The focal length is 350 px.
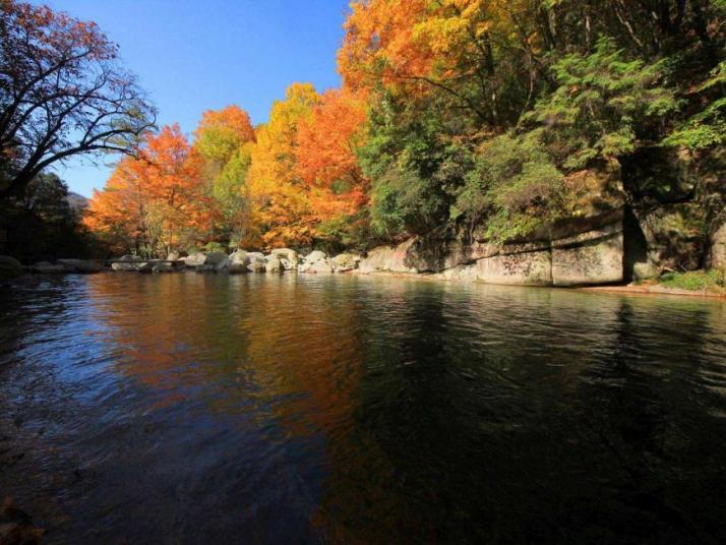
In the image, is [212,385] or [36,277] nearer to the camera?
[212,385]

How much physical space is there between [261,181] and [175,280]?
53.2ft

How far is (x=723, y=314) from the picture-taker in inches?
322

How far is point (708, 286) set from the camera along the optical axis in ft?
37.5

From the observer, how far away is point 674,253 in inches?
516

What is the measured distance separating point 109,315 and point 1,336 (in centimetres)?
206

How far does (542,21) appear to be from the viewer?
53.8 feet

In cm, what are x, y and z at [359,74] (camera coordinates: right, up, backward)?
(-20, 1094, -1925)

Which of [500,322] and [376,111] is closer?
[500,322]

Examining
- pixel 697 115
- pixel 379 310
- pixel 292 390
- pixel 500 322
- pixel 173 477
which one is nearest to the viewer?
pixel 173 477

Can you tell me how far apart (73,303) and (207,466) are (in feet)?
33.1

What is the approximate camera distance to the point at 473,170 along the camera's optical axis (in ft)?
56.3

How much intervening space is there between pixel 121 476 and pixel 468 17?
17.4 metres

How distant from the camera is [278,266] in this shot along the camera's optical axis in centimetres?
2727

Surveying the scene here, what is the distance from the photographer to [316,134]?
24.1 metres

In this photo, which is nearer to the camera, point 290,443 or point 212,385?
point 290,443

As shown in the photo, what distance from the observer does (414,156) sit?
18234 millimetres

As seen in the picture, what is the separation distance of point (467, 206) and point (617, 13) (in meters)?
10.4

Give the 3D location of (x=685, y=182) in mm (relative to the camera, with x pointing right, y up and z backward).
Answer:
(12208, 3403, -13164)

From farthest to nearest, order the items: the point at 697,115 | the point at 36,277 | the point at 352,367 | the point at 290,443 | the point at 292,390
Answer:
the point at 36,277 > the point at 697,115 > the point at 352,367 > the point at 292,390 > the point at 290,443

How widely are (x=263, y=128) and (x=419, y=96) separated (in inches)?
976

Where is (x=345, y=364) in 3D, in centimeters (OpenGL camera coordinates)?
(-25, -128, -482)

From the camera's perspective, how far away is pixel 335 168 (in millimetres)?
24078
